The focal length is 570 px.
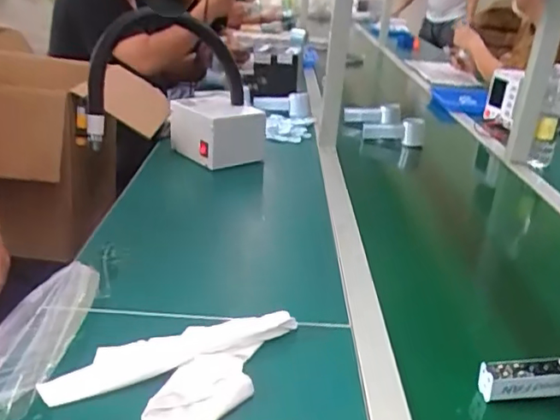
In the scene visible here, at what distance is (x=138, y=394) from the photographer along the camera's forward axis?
1.702 ft

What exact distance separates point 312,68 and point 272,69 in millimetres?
710

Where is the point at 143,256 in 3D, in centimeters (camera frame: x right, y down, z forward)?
(-29.8, 10.1, 124.7)

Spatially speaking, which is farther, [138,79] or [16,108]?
[138,79]

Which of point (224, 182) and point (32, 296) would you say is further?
point (224, 182)

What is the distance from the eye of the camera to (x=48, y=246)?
1.206 metres

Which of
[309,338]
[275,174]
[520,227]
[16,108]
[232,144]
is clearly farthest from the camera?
[520,227]

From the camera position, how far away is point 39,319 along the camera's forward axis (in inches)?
24.10

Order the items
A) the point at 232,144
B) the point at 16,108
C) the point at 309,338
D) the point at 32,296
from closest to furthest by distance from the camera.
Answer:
the point at 309,338
the point at 32,296
the point at 16,108
the point at 232,144

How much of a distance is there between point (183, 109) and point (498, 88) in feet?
3.328

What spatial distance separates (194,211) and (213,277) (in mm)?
162

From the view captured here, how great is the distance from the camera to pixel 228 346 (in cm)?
57.8

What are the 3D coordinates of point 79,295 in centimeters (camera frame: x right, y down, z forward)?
(-23.1, 9.9, 66.1)

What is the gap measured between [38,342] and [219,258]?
27.12 inches

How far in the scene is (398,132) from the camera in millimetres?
1399

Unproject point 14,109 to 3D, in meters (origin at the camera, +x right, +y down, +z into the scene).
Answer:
(-0.457, -0.172, 0.994)

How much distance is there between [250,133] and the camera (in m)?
1.104

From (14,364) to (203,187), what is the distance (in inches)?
25.45

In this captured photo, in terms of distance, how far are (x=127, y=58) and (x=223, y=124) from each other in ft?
2.360

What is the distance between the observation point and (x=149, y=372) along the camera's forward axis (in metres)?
0.552

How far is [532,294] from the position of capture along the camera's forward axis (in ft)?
5.061

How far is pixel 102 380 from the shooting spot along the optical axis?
1.783 ft

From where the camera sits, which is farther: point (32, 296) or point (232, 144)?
point (232, 144)
